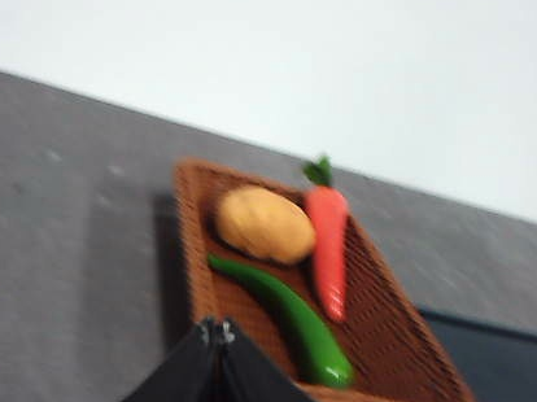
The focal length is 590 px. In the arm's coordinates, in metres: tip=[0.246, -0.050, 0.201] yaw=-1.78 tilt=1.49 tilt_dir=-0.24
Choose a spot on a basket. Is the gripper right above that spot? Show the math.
Basket: pixel (196, 244)
Going straight down, the gripper lands: below the image
Gap right in the image ≈ 0.030 m
Gap up in the image ≈ 0.265 m
Image right, in the arm's axes = (cos(yaw), sin(yaw)) = (cos(-1.78), sin(-1.78)) = (-0.208, -0.978)
Image up, in the arm's axes = (-sin(yaw), cos(yaw)) = (0.978, -0.208)
Move = gap right × image right + gap up × image up = 0.030 × (-0.208, -0.978) + 0.265 × (0.978, -0.208) = (0.253, -0.084) m
Target = tip + move = (0.246, -0.050) + (0.253, -0.084) = (0.499, -0.134) m
Length of the move = √(0.253² + (-0.084)²) = 0.267 m
Lined up (within 0.02 m)? 0.267 ≥ 0.02, so no
